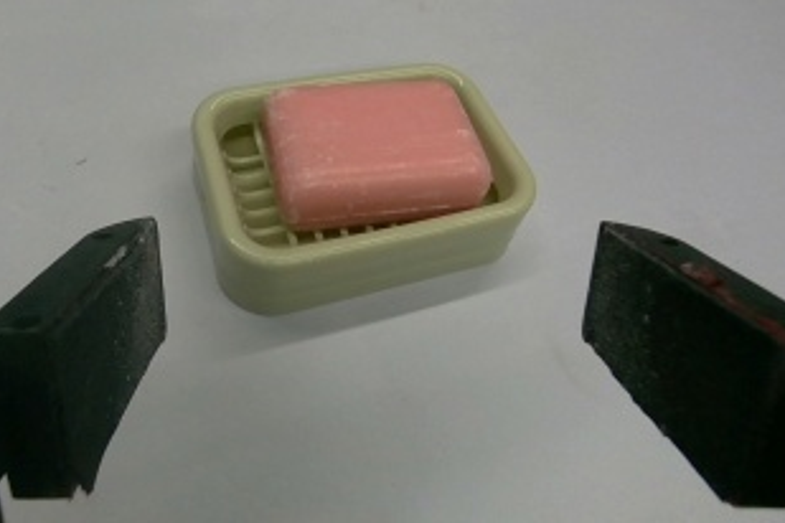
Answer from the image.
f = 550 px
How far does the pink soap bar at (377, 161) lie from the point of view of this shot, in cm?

roughly 18.9 cm

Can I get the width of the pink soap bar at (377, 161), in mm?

roughly 74 mm

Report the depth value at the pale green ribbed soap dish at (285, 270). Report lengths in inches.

roughly 7.1 in

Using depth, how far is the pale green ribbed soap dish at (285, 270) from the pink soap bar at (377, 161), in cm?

roughly 4.8 cm

